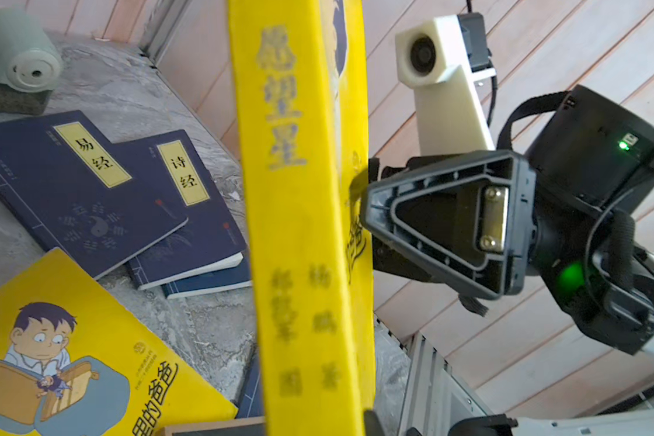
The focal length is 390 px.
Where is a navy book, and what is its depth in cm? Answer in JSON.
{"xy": [48, 164], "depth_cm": 39.6}
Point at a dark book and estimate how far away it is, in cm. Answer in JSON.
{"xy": [200, 249], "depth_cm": 44.0}
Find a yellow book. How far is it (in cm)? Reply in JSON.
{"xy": [37, 393], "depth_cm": 27.3}
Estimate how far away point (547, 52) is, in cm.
57.4
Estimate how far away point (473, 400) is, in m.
0.704
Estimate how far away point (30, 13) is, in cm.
53.2
